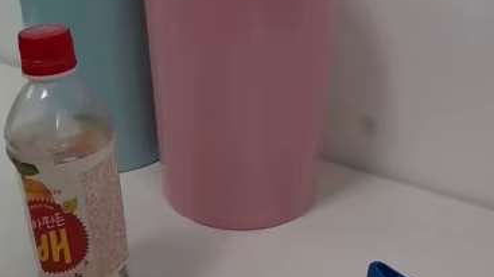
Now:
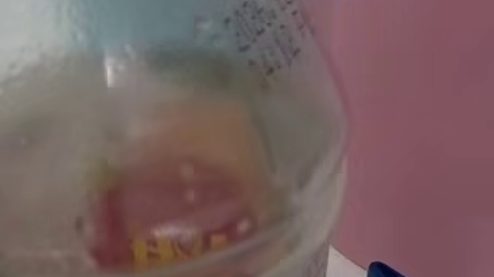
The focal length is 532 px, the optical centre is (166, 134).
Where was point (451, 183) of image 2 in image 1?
[208, 168]
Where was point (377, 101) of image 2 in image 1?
[177, 134]
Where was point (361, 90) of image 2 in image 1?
[171, 130]
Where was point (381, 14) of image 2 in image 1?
[171, 97]
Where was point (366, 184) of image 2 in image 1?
[180, 173]
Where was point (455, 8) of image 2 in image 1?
[193, 96]
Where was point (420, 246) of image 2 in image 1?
[204, 200]
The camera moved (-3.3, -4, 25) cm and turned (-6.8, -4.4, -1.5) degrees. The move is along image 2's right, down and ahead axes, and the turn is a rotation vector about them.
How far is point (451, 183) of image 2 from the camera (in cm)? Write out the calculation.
Match in image 1: (208, 168)
Lens distortion: small
With the camera's turn undone = (208, 168) rotated by (6.8, 4.4, 1.5) degrees = (249, 106)
Parallax in x = 249 - 451 = -202 px
Pixels from centre = 249 - 166 = 83 px
Depth = (focal length * move right - pixels from centre * move ahead) / parallax = (532 * (-3.3) - 83 * 25) / (-202) = (-1755.6 - 2075) / (-202) = -3830.6 / (-202) = 19.0 cm
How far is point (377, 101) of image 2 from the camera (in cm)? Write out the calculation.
Match in image 1: (177, 134)
Lens distortion: small
With the camera's turn undone = (177, 134) rotated by (6.8, 4.4, 1.5) degrees = (219, 71)
Parallax in x = 219 - 377 = -158 px
Pixels from centre = 219 - 166 = 53 px
Depth = (focal length * move right - pixels from centre * move ahead) / parallax = (532 * (-3.3) - 53 * 25) / (-158) = (-1755.6 - 1325) / (-158) = -3080.6 / (-158) = 19.5 cm
